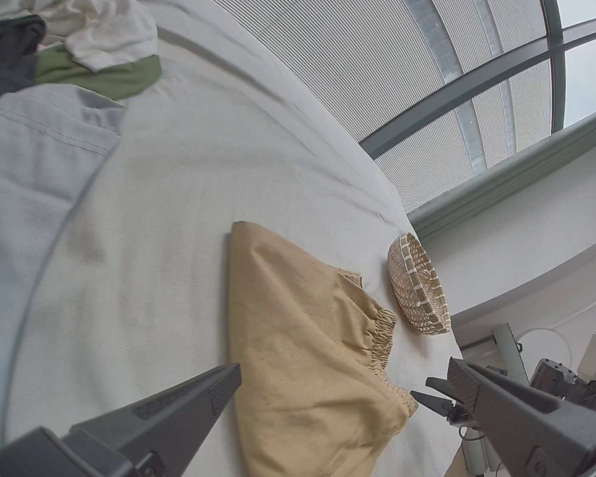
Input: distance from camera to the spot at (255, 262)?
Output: About 7.7 in.
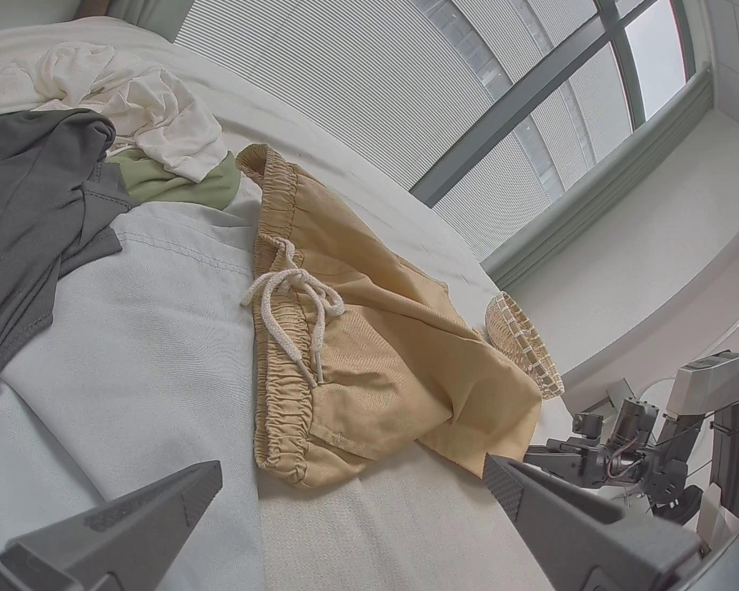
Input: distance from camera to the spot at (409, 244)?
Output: About 24.7 in.
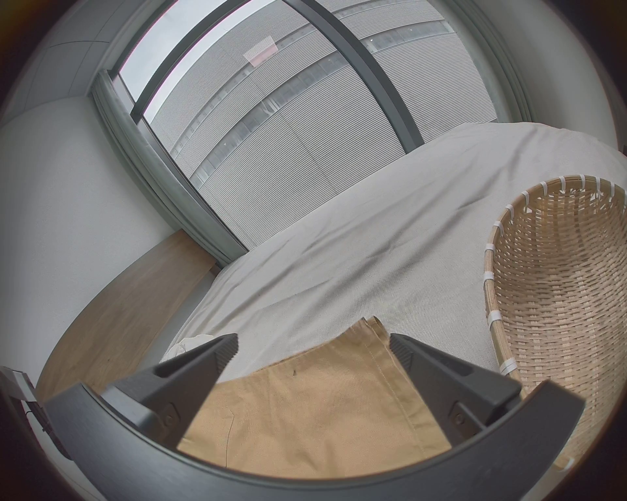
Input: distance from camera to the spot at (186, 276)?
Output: About 38.6 in.
